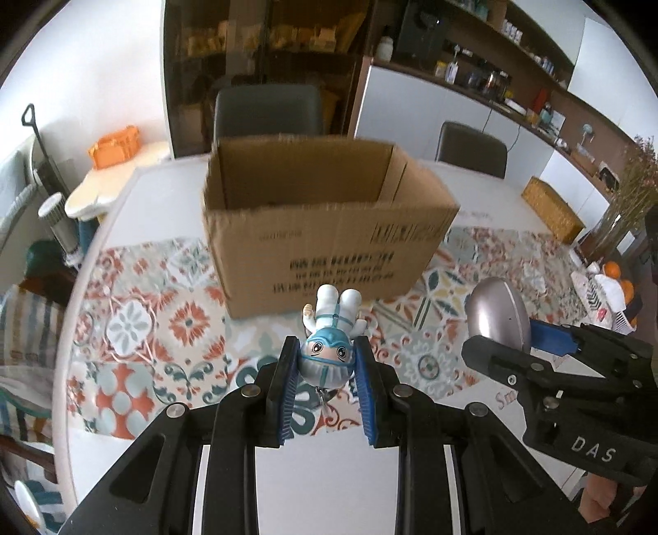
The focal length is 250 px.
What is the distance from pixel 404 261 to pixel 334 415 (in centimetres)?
17.6

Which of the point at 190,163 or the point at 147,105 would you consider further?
the point at 147,105

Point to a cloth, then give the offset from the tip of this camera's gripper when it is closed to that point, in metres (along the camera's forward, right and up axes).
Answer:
(136, 325), offset (0.117, -0.238, -0.023)

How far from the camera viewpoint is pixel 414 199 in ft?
0.94

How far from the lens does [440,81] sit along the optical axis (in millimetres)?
782

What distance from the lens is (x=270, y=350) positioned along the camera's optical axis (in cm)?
26.3

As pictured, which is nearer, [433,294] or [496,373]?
[496,373]

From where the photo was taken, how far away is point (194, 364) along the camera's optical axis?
0.24 m

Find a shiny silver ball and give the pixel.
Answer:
[494,313]

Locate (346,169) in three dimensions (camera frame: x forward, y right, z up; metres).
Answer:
(0.312, 0.027, 0.145)

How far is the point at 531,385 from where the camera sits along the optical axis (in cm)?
7.3

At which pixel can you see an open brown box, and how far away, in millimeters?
(329, 231), 197 millimeters

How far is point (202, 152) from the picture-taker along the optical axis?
1.04 metres

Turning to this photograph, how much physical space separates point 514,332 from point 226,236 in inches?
7.84

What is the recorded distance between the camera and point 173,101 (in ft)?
2.42

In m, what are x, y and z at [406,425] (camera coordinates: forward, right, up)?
(0.065, 0.024, -0.044)

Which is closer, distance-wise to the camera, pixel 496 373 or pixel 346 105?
pixel 496 373

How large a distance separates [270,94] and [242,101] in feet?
0.32

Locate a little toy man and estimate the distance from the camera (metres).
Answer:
(331, 346), 0.106 metres

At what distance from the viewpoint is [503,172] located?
0.74 m

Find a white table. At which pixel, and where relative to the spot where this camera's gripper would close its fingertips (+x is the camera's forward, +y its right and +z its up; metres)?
(136,198), offset (0.259, -0.389, 0.202)

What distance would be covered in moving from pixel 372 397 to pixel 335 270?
17.2 centimetres
